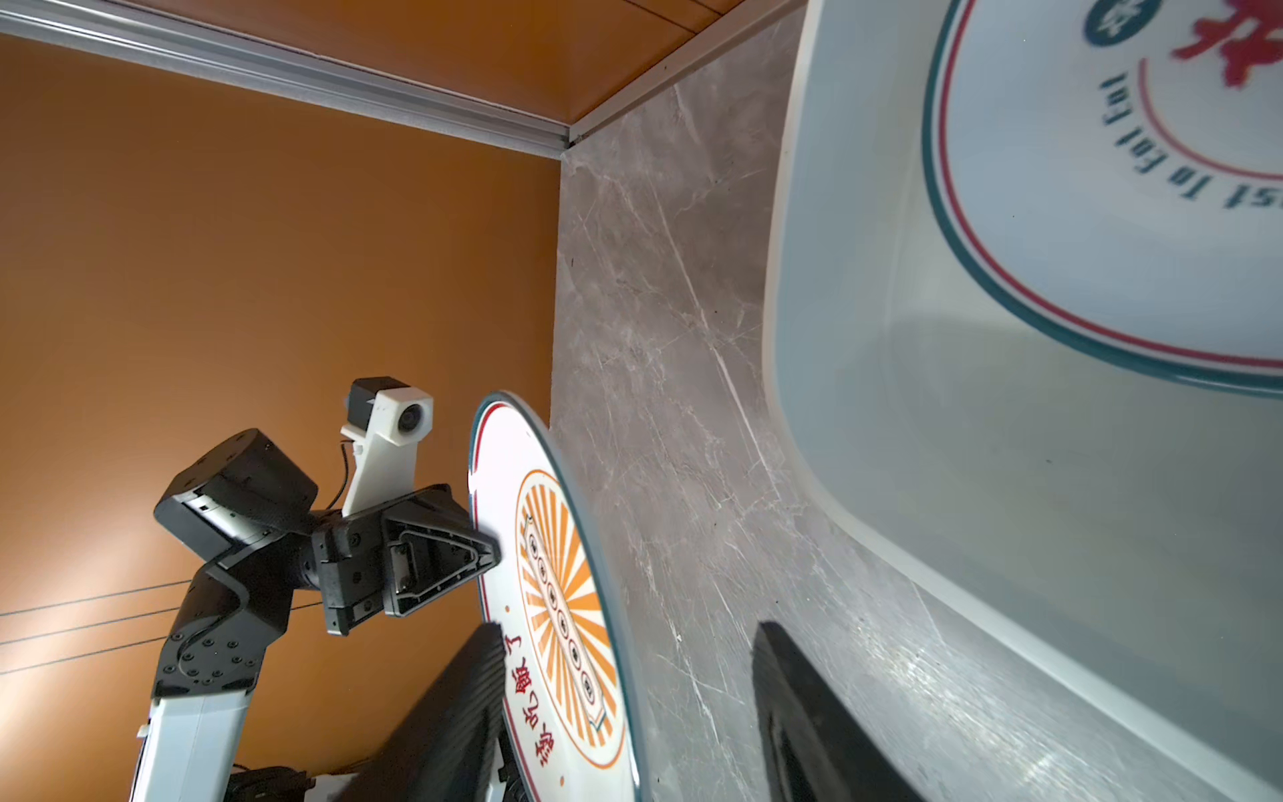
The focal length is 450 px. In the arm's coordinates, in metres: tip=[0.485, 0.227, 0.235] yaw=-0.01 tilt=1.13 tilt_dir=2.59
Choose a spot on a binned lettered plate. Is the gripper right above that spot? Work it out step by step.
Binned lettered plate: at (572, 700)
Going straight down, the gripper lands at: (1048, 512)
Gap right in the picture ≈ -0.112 m
Gap up in the picture ≈ -0.082 m
Picture right, in the arm's axes = (cos(yaw), sin(yaw)) = (cos(-0.01), sin(-0.01)) = (1.000, -0.010)
Picture up, in the arm's axes = (-sin(yaw), cos(yaw)) = (0.010, 1.000)
Move = gap right × picture right + gap up × picture up = -0.112 × (1.000, -0.010) + (-0.082) × (0.010, 1.000) = (-0.113, -0.081) m
Target = tip + move = (0.485, 0.227) + (-0.113, -0.081) = (0.372, 0.146) m
Distance to move = √((-0.113)² + (-0.081)²) = 0.139 m
Lined up (within 0.02 m)? 0.139 ≥ 0.02, so no
